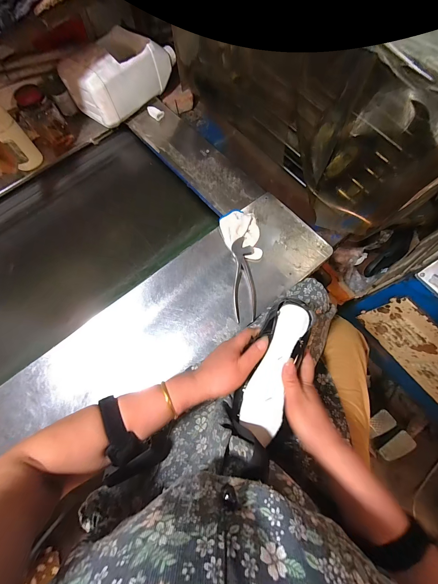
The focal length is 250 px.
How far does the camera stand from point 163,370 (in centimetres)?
50.2

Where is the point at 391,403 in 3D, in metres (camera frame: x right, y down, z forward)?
(0.763, 0.491, 1.087)

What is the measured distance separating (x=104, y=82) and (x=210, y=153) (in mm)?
312

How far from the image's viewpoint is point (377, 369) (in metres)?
1.170

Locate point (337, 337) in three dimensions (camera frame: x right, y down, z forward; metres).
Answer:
(0.248, 0.097, 0.517)

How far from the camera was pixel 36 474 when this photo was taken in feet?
0.819

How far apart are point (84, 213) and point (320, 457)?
2.376 feet

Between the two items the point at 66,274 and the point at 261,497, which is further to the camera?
the point at 66,274

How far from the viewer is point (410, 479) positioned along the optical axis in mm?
1055

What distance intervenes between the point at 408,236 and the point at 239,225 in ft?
2.536

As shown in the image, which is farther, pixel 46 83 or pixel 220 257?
pixel 46 83

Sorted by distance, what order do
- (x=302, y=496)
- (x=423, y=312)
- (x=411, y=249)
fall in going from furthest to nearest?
(x=411, y=249)
(x=423, y=312)
(x=302, y=496)

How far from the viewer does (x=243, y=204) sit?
0.615 m

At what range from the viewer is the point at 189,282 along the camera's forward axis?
1.805 ft

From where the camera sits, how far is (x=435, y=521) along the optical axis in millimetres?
1029

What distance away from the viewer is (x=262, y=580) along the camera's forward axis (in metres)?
0.164

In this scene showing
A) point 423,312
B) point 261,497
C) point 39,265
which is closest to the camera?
point 261,497

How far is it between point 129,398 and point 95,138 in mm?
762

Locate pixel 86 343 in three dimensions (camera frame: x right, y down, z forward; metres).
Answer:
(-0.273, 0.105, 0.505)

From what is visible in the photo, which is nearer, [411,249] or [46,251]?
[46,251]

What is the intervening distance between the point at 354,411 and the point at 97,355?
504 millimetres

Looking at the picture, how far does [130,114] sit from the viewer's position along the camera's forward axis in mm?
721

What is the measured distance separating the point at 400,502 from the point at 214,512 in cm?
134.6
